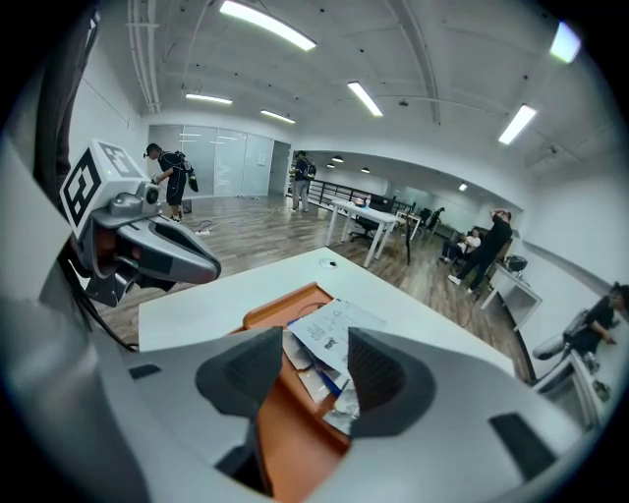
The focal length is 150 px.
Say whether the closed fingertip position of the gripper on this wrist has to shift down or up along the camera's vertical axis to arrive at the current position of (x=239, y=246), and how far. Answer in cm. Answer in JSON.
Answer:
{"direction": "up", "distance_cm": 18.4}

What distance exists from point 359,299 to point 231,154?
19.277 ft

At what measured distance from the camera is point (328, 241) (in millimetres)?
2394

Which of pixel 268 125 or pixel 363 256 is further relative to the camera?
pixel 268 125

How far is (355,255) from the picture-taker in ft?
7.66

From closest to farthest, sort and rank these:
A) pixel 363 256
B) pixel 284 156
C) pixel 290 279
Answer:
pixel 290 279 → pixel 363 256 → pixel 284 156

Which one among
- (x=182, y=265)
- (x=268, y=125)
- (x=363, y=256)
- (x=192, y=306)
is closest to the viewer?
(x=182, y=265)

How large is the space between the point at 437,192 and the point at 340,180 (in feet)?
12.25

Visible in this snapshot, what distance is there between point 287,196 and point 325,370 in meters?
6.57

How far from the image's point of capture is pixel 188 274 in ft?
0.37

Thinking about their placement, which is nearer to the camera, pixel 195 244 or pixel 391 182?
pixel 195 244

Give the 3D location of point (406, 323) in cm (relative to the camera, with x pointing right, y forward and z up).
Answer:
(22.3, 31.7, -16.9)

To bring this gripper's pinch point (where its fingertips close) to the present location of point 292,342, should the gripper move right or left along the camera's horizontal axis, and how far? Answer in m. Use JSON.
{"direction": "left", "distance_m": 0.022}

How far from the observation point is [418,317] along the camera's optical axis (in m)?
0.34

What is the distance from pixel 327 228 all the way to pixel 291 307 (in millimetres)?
3189

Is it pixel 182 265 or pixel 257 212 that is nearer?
pixel 182 265

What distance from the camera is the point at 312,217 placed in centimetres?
388.1

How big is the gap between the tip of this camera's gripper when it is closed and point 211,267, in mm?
106

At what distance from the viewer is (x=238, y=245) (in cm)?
195.8

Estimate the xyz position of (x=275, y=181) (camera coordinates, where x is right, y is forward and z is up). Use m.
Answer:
(-1.692, 5.696, 3.096)

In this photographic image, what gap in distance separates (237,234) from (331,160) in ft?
17.64

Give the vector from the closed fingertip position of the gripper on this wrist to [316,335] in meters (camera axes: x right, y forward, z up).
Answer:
(0.008, 0.040, -0.032)

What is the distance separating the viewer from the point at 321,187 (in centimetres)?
551.6

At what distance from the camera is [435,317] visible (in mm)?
344

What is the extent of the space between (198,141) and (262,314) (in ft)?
18.94

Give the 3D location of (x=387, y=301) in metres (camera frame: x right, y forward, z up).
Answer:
(0.198, 0.380, -0.127)

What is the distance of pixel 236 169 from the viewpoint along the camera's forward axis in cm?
438.0
